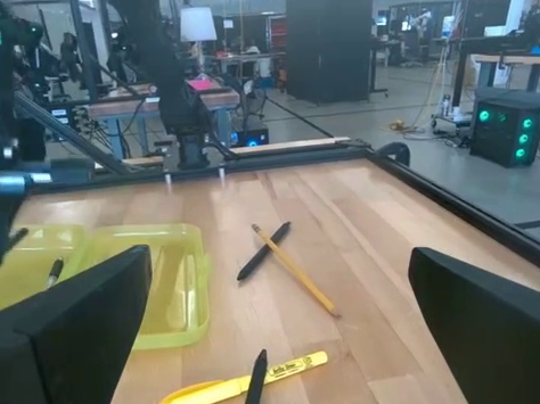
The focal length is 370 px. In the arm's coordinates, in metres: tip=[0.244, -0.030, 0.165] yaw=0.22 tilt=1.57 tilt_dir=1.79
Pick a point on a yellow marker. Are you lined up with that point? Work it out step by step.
Yellow marker: at (293, 367)
Going straight down, the gripper lands: below the picture
Gap right in the picture ≈ 0.012 m
Gap up in the picture ≈ 0.132 m
Picture right, in the arm's axes = (cos(yaw), sin(yaw)) = (cos(0.22), sin(0.22)) = (0.976, 0.218)
Picture up, in the arm's axes = (-sin(yaw), cos(yaw)) = (-0.218, 0.976)
Move = gap right × picture right + gap up × picture up = 0.012 × (0.976, 0.218) + 0.132 × (-0.218, 0.976) = (-0.017, 0.131) m
New position = tip + move = (0.244, -0.030) + (-0.017, 0.131) = (0.227, 0.101) m
Length of the move = √((-0.017)² + 0.131²) = 0.132 m
Lined up (within 0.02 m)? 0.132 ≥ 0.02, so no
